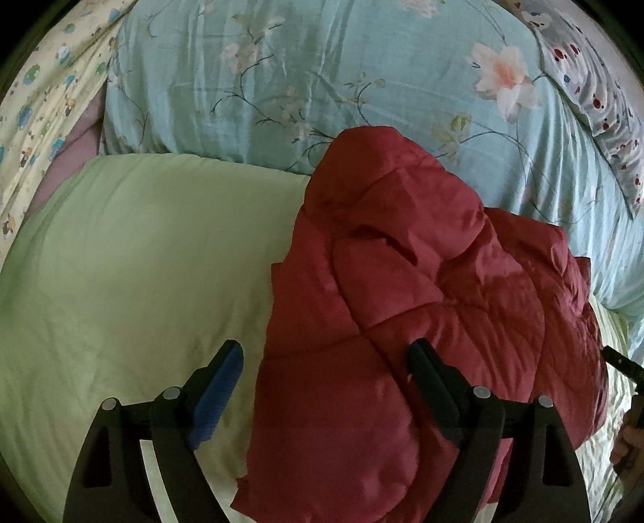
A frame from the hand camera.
Q1. The blue floral pillow at [322, 72] is how far from the camera (centimeters)? Format: JSON
A1. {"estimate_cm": 19.7}

Q2. hey which is further back, the surface at [449, 149] or the surface at [399, 94]
Format: JSON
A2. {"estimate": "surface at [449, 149]"}

Q3. Between the surface at [310, 86] and the blue floral pillow at [322, 72], what's the distance (centimeters)? Format: JSON
A3. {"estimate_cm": 2.2}

Q4. Does the surface at [310, 86] appear deeper in the image than the surface at [508, 204]? Format: JSON
A4. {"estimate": false}

Q5. For this image, is the surface at [166, 93] less than 50 centimeters away from the camera? Format: JSON
A5. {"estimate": true}

